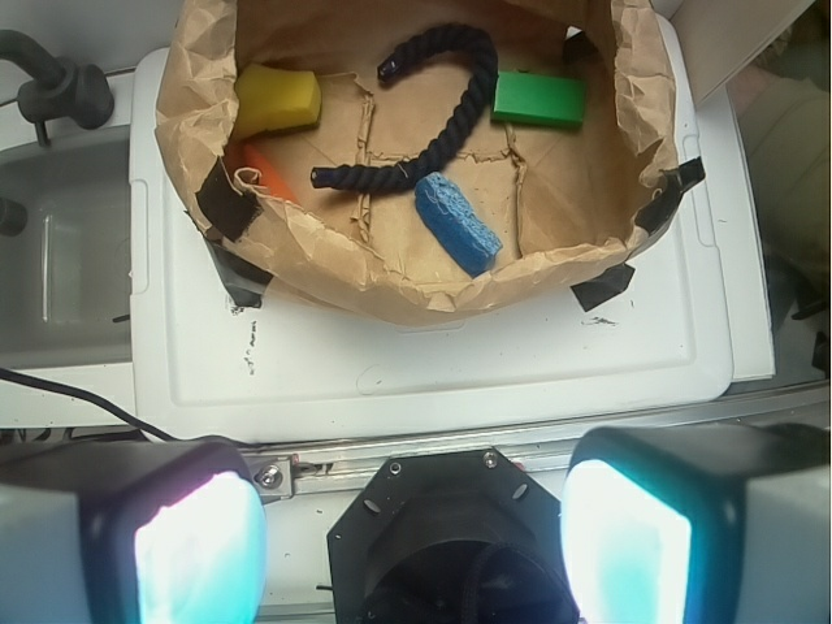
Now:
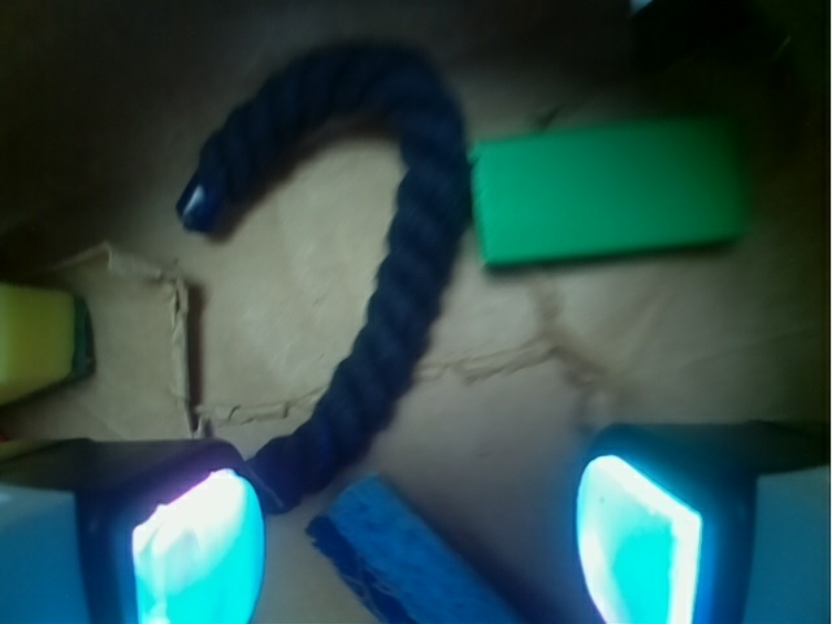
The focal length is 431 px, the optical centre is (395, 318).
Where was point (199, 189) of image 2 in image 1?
[392, 62]
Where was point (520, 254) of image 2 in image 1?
[506, 111]
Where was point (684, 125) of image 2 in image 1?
[568, 82]
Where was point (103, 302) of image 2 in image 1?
[329, 100]
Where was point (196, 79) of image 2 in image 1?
[398, 20]
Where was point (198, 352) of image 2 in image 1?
[369, 129]
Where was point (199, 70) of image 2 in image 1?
[401, 17]
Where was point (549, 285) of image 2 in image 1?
[512, 132]
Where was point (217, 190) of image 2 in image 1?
[398, 65]
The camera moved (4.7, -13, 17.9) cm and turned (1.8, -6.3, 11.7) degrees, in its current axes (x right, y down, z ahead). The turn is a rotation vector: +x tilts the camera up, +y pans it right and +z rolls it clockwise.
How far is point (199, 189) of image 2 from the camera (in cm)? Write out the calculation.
In image 1: (392, 62)
Lens distortion: small
With the camera's turn undone = (392, 62) rotated by (-1.8, 6.3, -11.7) degrees = (389, 81)
Disparity in x = 389 - 199 = 190 px
Pixels from centre = 389 - 395 = -6 px
Depth = (focal length * move right - pixels from centre * move ahead) / disparity = (431 * 4.7 - (-6) * 17.9) / 190 = (2025.7 - (-107.4)) / 190 = 2133.1 / 190 = 11.2 cm
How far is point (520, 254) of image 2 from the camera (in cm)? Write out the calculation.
In image 1: (506, 111)
Lens distortion: small
With the camera's turn undone = (506, 111) rotated by (-1.8, 6.3, -11.7) degrees = (511, 98)
Disparity in y = 98 - 254 = -156 px
Pixels from centre = 98 - 318 = -220 px
Depth = (focal length * move down - pixels from centre * move ahead) / disparity = (431 * (-13) - (-220) * 17.9) / (-156) = (-5603 - (-3938)) / (-156) = -1665 / (-156) = 10.7 cm
